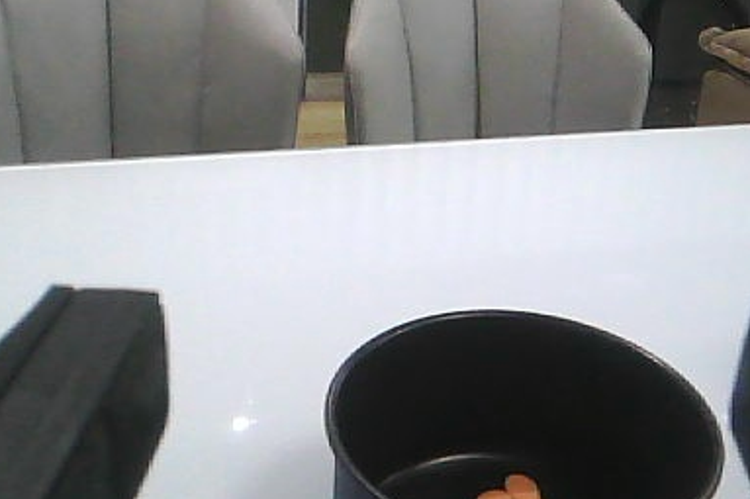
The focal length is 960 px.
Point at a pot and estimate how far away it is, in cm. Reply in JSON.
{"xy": [461, 400], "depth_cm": 52.1}
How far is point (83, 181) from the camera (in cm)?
84.9
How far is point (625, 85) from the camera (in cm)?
145.5
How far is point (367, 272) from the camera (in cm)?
72.7
